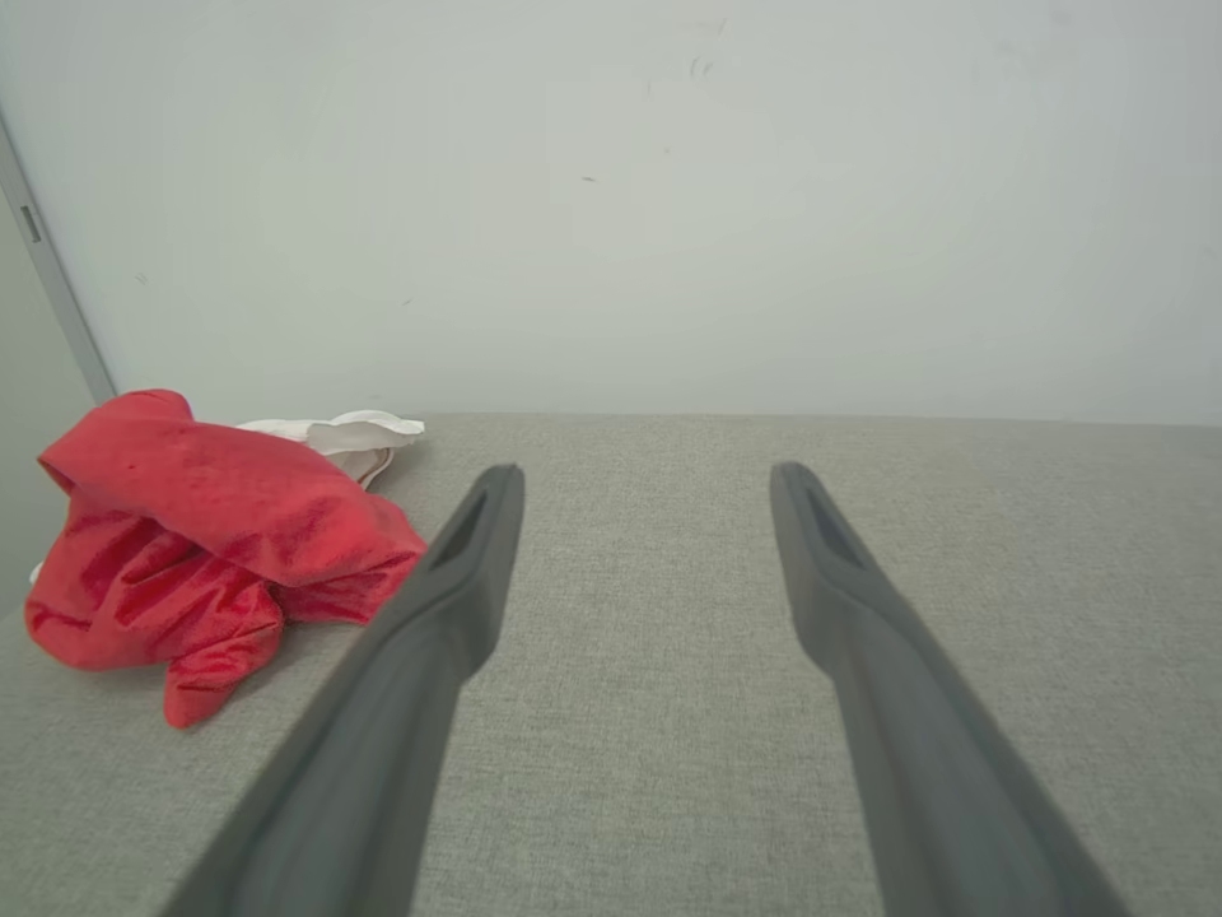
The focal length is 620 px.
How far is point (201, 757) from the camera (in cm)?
23.1
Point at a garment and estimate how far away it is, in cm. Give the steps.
Position in the image: (201, 534)
Edge pixels: (42, 454), (285, 624)
Apparent span = √((285 − 42)² + (624 − 454)²) = 297 px
Real span ≈ 11.0 cm
Distance from the camera = focal length × real span / apparent span = 620 × 11.0 / 297 = 23.0 cm
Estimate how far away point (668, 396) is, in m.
0.68
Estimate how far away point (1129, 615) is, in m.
0.27
